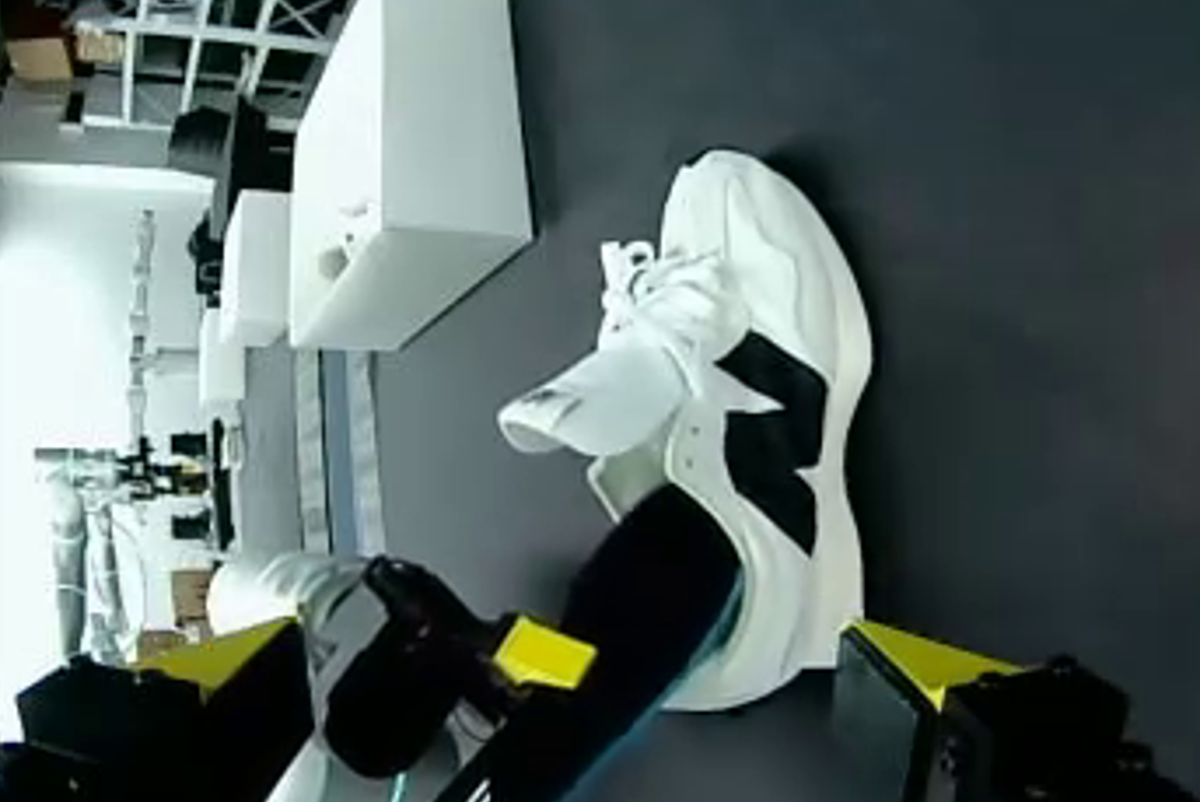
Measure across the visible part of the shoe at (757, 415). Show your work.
Physical size ≈ 15.4 cm
Opposite edges: (606, 507), (870, 348)
Size in the image = √((870 - 606)² + (507 - 348)²) = 308 px
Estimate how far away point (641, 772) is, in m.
0.487
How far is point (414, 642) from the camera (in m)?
0.344
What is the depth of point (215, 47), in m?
4.006
